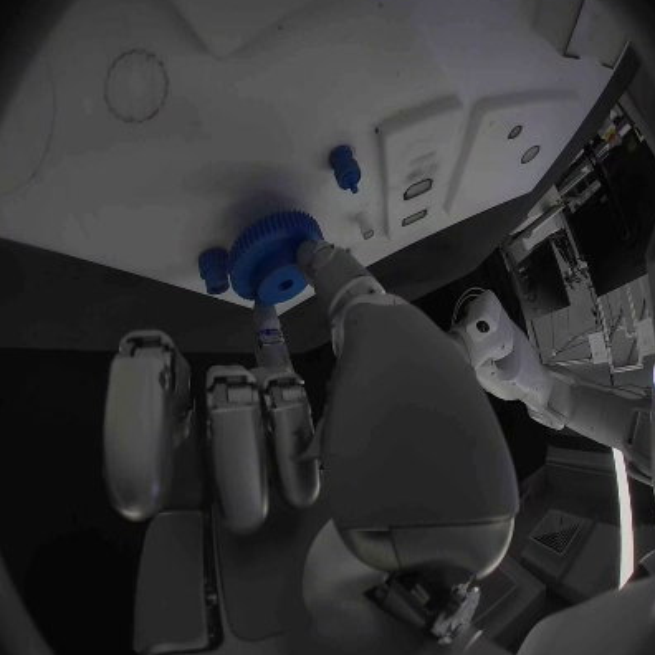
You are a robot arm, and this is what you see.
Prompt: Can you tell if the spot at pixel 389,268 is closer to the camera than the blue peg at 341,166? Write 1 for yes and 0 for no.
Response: 0

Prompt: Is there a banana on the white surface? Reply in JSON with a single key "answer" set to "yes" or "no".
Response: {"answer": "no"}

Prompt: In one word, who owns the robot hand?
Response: Unknown

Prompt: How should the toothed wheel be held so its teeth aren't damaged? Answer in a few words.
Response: Gently, without squeezing the teeth hard.

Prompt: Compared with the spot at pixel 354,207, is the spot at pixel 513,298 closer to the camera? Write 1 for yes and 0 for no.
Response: 0

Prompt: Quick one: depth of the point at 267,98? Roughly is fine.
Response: Close to 0.07 meters.

